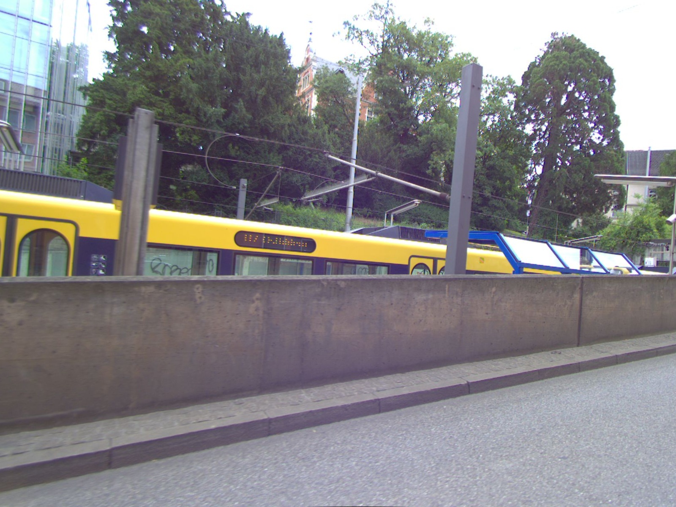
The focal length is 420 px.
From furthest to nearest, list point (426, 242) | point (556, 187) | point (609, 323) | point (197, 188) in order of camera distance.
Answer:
1. point (556, 187)
2. point (197, 188)
3. point (426, 242)
4. point (609, 323)

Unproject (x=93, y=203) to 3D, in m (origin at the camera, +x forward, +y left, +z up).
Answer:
(6.15, 3.48, 0.69)

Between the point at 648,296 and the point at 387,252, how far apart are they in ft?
16.0

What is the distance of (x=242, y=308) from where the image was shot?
384 cm

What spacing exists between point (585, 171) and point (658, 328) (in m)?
31.1

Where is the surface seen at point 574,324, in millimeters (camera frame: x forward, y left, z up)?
(6284, -3691, -1066)

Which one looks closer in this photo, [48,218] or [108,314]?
[108,314]

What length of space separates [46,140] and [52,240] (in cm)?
1895

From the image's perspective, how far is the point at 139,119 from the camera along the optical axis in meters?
3.66

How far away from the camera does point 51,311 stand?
10.5 ft

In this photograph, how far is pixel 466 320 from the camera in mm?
5186

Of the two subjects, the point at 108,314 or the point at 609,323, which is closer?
the point at 108,314

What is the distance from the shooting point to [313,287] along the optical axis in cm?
415

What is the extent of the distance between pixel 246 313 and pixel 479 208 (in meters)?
41.6

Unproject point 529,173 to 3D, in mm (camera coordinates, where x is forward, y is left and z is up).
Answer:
(40371, -19046, 7624)

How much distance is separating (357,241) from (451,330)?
3.43 meters

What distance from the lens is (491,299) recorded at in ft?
17.7

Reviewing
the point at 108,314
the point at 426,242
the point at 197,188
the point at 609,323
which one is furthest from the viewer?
the point at 197,188

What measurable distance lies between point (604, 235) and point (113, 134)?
2834 cm

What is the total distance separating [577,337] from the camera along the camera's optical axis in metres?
6.32

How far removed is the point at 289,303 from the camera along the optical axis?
407cm

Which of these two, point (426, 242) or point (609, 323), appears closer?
point (609, 323)

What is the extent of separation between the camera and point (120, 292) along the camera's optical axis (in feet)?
11.1
